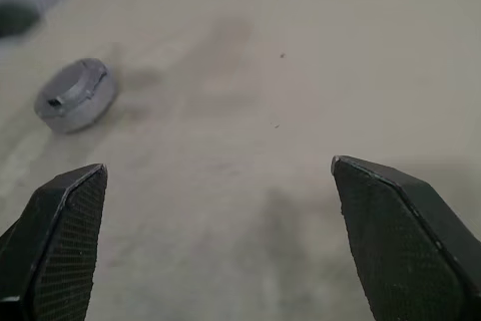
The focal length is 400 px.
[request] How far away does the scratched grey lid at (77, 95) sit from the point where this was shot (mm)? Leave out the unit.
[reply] 390
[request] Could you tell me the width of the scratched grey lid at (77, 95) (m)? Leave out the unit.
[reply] 0.08
